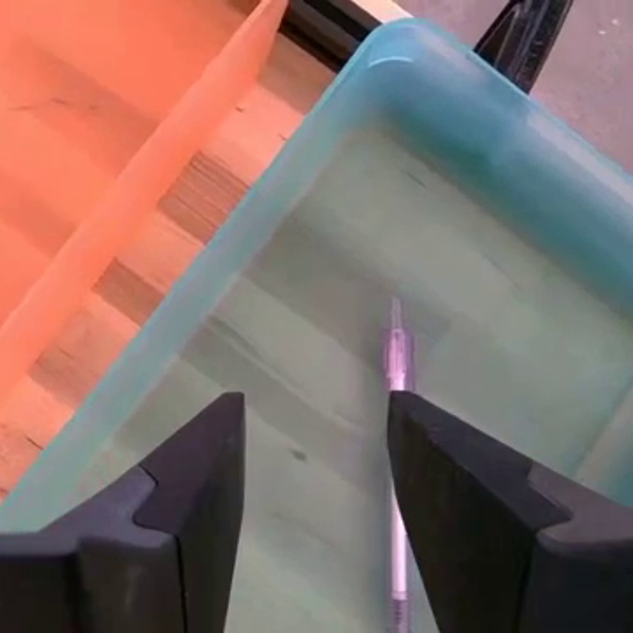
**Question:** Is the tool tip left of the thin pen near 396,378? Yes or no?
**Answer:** Yes.

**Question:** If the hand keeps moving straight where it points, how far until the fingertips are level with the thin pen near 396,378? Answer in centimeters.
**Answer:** 12.0

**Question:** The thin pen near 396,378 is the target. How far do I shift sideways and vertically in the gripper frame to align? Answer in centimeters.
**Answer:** 4.2 right / 5.3 down

